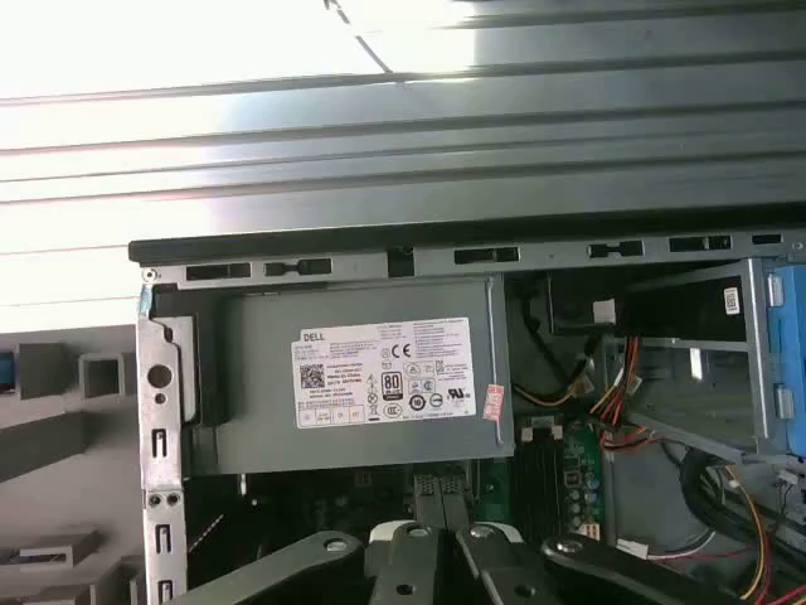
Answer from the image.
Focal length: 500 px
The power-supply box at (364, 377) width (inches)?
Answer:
3.0
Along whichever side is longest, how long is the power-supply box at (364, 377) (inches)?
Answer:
4.8
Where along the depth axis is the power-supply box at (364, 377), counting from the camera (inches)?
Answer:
8.4
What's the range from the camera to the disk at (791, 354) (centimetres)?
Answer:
20.8
